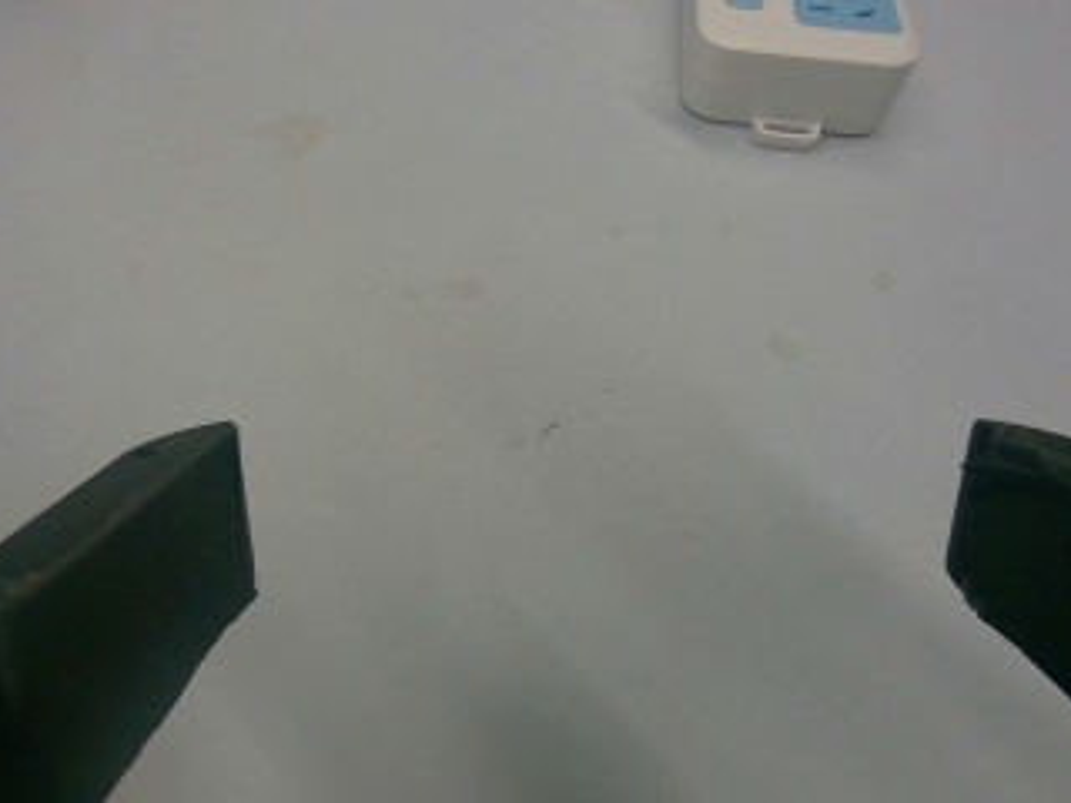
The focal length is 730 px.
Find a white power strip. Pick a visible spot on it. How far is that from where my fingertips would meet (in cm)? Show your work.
Where the fingertips would meet: at (591, 443), depth: about 11.2 cm
White power strip: at (794, 68), depth: about 23.0 cm
Ahead = object depth - fingertip depth = 23.0 - 11.2 = 11.8 cm
Right of the fingertips: about 7.4 cm
Down from the fingertips: about -11.2 cm
Straight-line distance = sqrt(ahead^2 + right^2 + down^2) = sqrt(11.8^2 + 7.4^2 + (-11.2)^2) = 17.9 cm
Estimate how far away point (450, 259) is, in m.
0.217
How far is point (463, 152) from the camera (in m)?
0.241
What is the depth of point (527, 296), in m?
0.210
